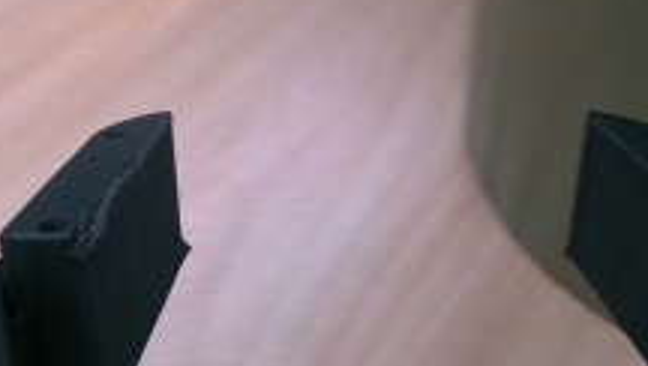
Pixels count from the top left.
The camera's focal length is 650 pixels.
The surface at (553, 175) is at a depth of 163 mm.
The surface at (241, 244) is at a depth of 188 mm.
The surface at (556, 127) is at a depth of 154 mm.
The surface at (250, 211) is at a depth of 193 mm.
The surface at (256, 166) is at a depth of 203 mm.
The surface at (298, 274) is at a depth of 182 mm.
